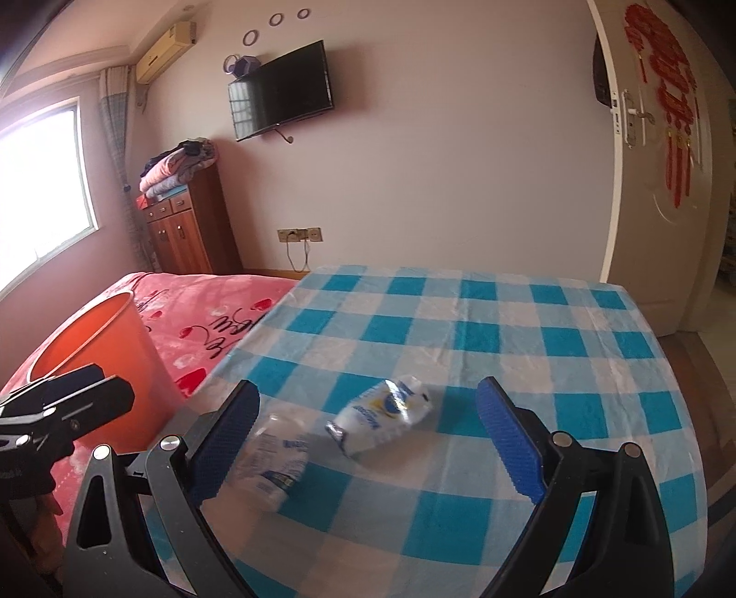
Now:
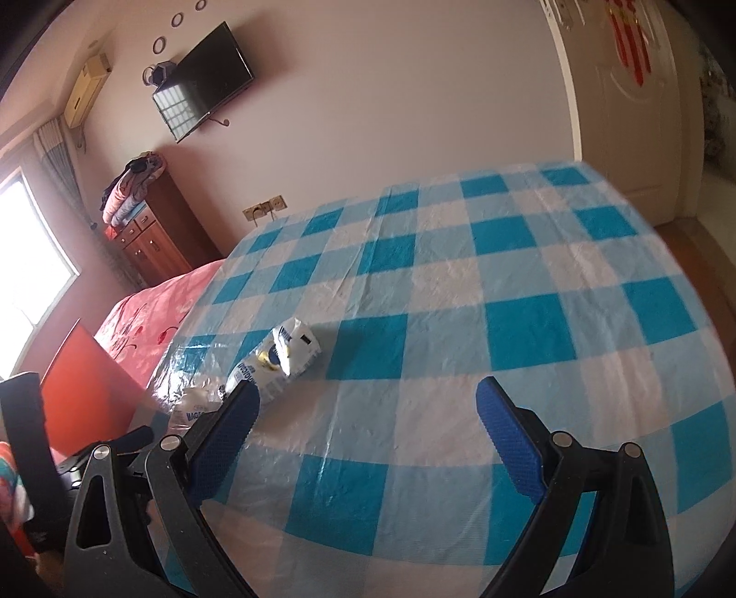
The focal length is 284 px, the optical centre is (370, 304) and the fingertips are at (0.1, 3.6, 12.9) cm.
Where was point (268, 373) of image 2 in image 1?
[388, 420]
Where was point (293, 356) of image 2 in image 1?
[413, 409]
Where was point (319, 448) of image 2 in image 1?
[436, 486]
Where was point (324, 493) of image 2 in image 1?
[440, 521]
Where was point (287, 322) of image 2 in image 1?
[403, 378]
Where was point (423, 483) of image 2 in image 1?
[517, 511]
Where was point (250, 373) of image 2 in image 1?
[373, 417]
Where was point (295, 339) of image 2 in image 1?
[417, 395]
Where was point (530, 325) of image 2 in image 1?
[582, 413]
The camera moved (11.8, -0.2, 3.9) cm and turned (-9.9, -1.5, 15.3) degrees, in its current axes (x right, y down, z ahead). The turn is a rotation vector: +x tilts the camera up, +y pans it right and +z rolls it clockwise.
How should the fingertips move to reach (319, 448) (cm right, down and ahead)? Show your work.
Match in image 1: (436, 486)
Lens distortion: too large to triangulate
Estimated depth ≈ 16.0 cm
Right of the camera ≈ -3.2 cm
Down from the camera ≈ 9.0 cm
Offset = (right, down, depth) - fingertips = (-3.2, 9.0, 16.0) - (0.1, 3.6, 12.9) = (-3.3, 5.4, 3.1) cm
Between the fingers? no
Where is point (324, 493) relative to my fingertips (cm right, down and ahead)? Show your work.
Match in image 1: (440, 521)
Lens distortion: too large to triangulate
Estimated depth ≈ 13.7 cm
Right of the camera ≈ -2.7 cm
Down from the camera ≈ 11.0 cm
Offset = (right, down, depth) - fingertips = (-2.7, 11.0, 13.7) - (0.1, 3.6, 12.9) = (-2.8, 7.4, 0.8) cm
Between the fingers? no
